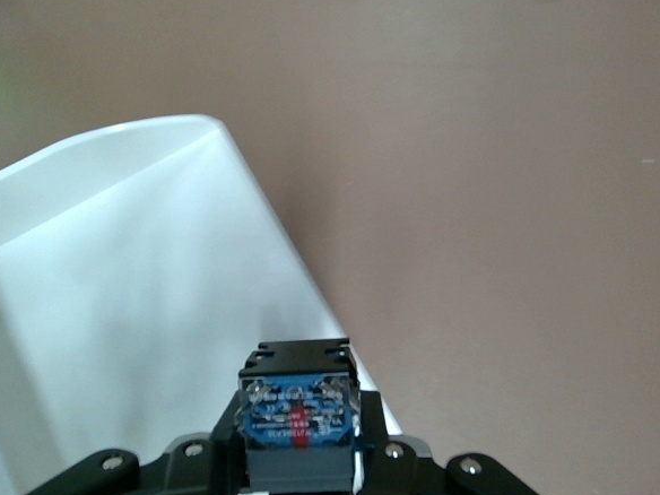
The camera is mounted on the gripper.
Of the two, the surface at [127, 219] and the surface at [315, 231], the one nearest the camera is the surface at [127, 219].
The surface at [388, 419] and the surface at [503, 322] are 14.2 centimetres apart.
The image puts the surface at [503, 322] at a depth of 41.1 centimetres.
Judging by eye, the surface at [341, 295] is 42.4 centimetres from the camera.
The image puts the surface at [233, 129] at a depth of 46.7 centimetres.
